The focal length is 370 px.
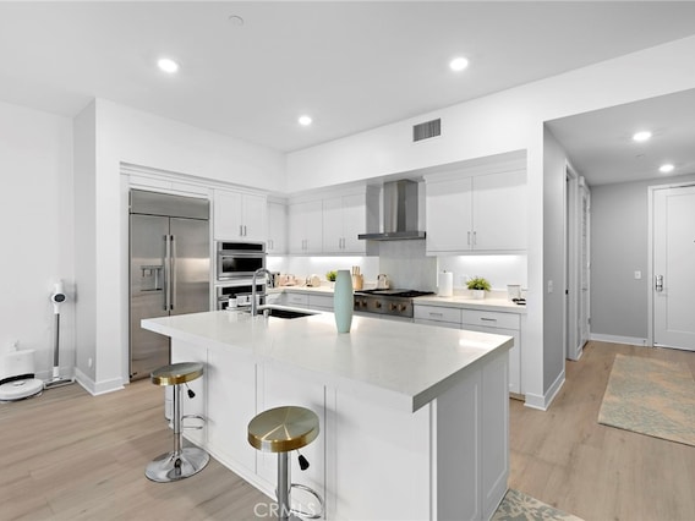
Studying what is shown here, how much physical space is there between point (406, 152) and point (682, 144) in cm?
292

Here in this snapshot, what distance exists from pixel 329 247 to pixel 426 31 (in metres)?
3.31

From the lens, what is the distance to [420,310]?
4.12 m

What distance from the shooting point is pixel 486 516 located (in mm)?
1823

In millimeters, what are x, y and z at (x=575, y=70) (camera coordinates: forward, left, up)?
(3064, -1923, 1603)

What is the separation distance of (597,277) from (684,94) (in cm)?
395

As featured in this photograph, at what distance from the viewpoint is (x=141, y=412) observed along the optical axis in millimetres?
3224

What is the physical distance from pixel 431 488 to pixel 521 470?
1.31m

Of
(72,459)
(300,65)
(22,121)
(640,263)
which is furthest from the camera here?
(640,263)

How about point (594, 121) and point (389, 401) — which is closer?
point (389, 401)

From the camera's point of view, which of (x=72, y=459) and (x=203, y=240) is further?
(x=203, y=240)

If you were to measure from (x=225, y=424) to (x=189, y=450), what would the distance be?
1.48 ft

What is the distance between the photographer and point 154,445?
265cm

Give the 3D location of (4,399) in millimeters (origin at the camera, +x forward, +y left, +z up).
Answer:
(3449, 3217, -1302)

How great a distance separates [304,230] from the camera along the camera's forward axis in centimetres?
586

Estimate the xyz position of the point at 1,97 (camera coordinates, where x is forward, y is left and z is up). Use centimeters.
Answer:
(368, 346, 163)

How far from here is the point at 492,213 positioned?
3868 millimetres

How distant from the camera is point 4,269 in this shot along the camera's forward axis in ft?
12.4

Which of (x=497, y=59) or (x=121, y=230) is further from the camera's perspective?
(x=121, y=230)

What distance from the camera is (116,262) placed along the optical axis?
383 centimetres

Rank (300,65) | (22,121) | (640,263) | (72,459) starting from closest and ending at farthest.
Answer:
(72,459) < (300,65) < (22,121) < (640,263)

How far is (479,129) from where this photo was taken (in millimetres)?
3620

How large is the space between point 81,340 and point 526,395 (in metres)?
4.66
